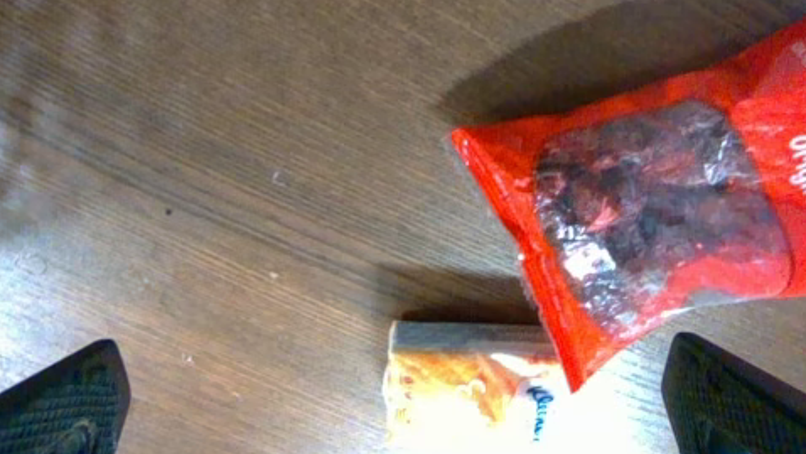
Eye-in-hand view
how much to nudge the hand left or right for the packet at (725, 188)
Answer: The arm's lateral step to align the jaws with the packet at (725, 188) is 0.111 m right.
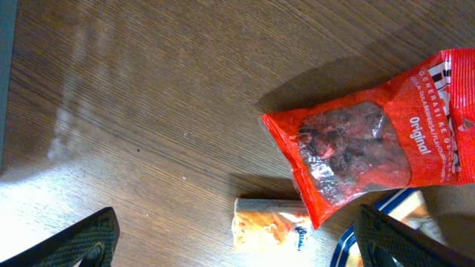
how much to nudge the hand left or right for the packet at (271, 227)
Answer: The arm's lateral step to align the jaws with the packet at (271, 227) is 0.032 m right.
